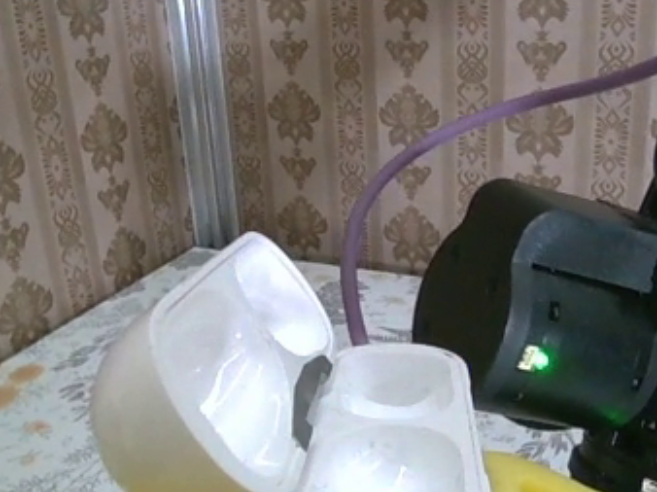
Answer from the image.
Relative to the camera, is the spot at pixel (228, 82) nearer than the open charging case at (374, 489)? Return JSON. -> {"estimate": false}
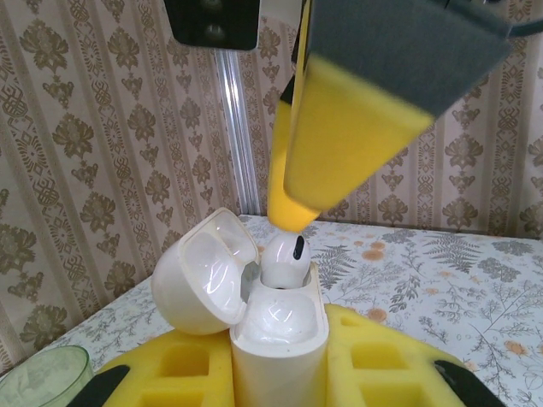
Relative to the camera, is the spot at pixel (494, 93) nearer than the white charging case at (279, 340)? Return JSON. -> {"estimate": false}
